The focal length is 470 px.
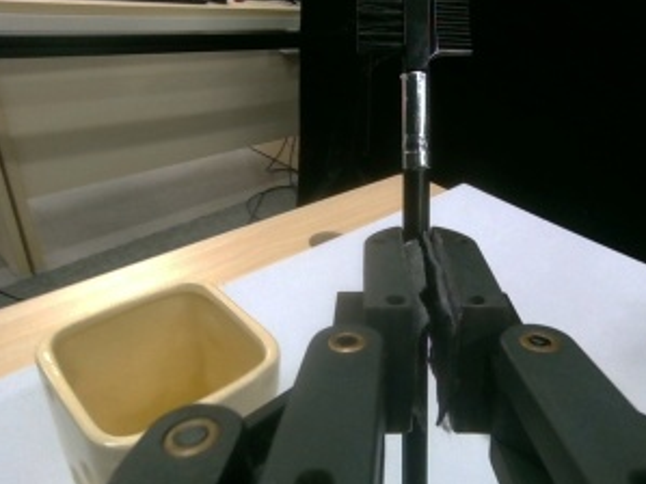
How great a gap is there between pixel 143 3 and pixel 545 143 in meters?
1.128

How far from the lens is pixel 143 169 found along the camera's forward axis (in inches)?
61.36

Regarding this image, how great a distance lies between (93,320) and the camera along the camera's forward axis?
22.7cm

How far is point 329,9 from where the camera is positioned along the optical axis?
1.275 meters

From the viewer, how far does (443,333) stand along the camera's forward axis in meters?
0.080

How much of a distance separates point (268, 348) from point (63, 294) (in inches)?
11.58

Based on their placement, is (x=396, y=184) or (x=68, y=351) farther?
(x=396, y=184)

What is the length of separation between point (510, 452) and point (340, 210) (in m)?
0.538

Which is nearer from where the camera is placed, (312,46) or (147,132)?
(312,46)

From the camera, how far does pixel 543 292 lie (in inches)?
17.91

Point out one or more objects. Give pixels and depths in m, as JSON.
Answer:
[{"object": "cup", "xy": [163, 361], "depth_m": 0.263}]

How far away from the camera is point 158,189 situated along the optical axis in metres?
1.988

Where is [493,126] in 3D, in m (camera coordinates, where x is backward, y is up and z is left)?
(-1.155, 0.296, -0.437)

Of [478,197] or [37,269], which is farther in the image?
[37,269]

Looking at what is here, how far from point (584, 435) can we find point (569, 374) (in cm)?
1.1

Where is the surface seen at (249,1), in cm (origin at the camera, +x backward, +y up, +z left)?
(-165.6, 84.1, 25.2)

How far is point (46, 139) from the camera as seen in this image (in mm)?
1319

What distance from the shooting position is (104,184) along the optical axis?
1.879m
